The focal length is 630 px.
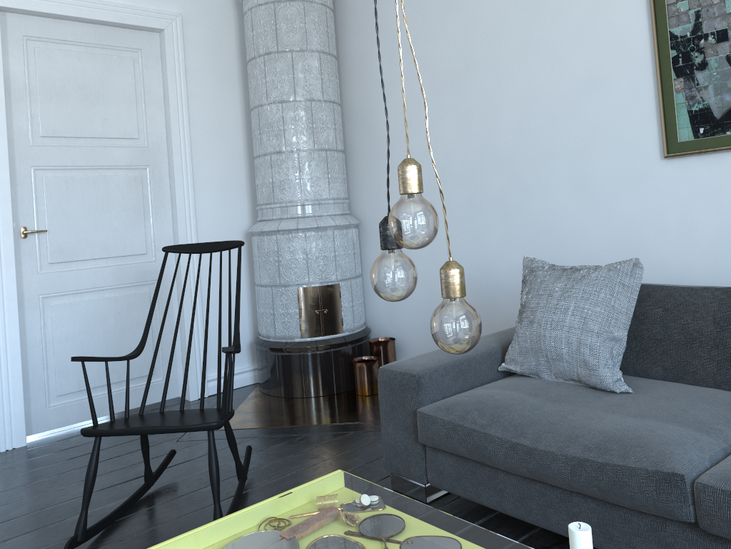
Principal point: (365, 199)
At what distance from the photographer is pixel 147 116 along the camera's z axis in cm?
397

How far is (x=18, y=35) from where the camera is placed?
351cm

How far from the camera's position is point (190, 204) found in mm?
4031

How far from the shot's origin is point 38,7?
11.5ft

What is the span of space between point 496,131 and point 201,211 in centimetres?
196

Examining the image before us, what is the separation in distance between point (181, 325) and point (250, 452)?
55.6 inches

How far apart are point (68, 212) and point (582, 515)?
3.07 metres

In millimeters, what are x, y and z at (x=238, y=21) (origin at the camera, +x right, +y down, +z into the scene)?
(-884, -1243, 4387)

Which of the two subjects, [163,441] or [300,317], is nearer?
[163,441]

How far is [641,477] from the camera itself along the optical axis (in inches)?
64.4

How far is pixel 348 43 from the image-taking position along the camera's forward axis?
14.1 feet

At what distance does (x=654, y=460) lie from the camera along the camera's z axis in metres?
1.65

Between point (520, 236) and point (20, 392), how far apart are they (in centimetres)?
276

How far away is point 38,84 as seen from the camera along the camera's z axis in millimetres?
3564

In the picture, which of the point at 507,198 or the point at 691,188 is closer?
the point at 691,188

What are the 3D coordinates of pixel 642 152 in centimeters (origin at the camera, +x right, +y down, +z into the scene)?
(123, -21, 279)

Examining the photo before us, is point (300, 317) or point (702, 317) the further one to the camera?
point (300, 317)

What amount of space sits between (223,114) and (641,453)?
10.9ft

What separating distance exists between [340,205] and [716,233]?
7.15 feet

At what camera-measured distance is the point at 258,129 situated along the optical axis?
13.2 ft

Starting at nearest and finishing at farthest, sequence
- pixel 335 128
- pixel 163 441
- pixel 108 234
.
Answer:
1. pixel 163 441
2. pixel 108 234
3. pixel 335 128

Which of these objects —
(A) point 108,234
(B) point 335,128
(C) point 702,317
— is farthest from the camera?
(B) point 335,128

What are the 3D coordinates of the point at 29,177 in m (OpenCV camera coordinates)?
(-1.87, -0.12, 3.50)
